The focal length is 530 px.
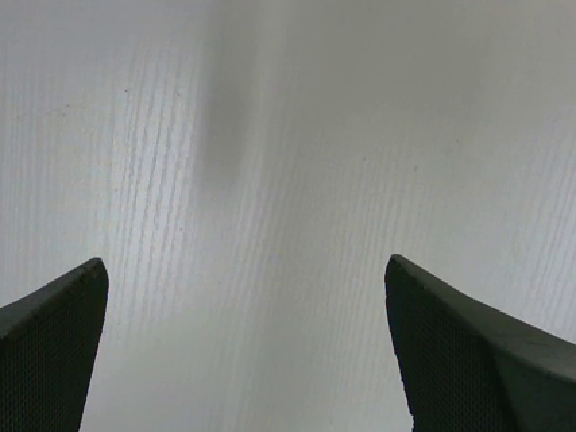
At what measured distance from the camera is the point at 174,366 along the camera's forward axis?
304 millimetres

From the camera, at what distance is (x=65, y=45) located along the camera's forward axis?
10.02 inches

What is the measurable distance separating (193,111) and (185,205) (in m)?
0.05

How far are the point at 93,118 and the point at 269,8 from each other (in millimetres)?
105

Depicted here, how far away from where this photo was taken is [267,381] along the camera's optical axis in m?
0.31

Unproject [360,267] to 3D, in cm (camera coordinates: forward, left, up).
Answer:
(29.7, -4.0, -2.9)

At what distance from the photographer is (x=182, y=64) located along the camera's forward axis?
0.26 meters

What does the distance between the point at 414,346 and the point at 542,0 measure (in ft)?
0.73

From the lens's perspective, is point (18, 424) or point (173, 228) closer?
point (18, 424)

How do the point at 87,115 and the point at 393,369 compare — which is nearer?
the point at 87,115

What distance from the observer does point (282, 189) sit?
11.12 inches

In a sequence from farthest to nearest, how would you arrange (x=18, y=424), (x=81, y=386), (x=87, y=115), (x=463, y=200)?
(x=463, y=200) → (x=87, y=115) → (x=81, y=386) → (x=18, y=424)

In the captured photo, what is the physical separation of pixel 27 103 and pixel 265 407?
0.707ft

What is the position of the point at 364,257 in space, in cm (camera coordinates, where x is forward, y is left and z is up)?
(29.6, -4.2, -2.2)

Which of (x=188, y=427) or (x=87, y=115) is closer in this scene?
(x=87, y=115)

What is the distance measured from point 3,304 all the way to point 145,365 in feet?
0.28

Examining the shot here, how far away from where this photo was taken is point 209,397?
12.23 inches

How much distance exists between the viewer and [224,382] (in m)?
0.31

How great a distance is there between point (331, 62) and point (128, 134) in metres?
0.11

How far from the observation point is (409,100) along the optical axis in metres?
0.28

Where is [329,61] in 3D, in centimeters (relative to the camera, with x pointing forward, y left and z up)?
(26.8, -2.1, 7.8)

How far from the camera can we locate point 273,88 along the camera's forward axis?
0.882 feet

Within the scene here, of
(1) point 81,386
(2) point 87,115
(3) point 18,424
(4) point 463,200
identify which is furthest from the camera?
(4) point 463,200
